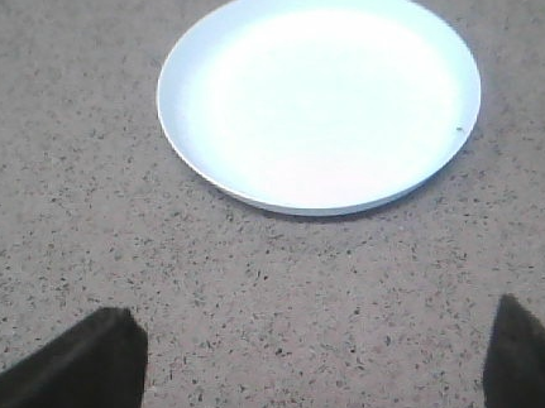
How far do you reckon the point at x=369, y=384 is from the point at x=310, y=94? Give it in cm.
It's about 18.5 cm.
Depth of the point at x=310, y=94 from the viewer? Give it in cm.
37.9 cm or so.
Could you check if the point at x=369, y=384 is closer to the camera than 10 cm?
No.
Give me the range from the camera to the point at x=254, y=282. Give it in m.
Somewhere near 0.303 m.
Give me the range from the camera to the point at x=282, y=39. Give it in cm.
Roughly 40.5 cm from the viewpoint.
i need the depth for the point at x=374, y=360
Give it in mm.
Its depth is about 274 mm.
